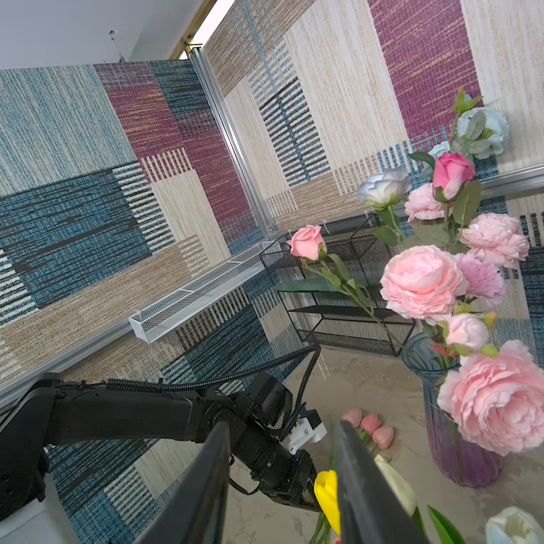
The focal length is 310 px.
Tell me the sideways offset of the yellow tulip near x=325, y=480 relative to the end effector. -> right: 3.3 centimetres
How far in front of the tool tip does the yellow tulip near x=325, y=480 sit along the tool axis, ignoring sideways offset? -> approximately 8.8 centimetres
I'm the arm. In my wrist camera, how far is the yellow tulip near x=325, y=480 above or below where I'm pointing? -> down: 16.5 centimetres
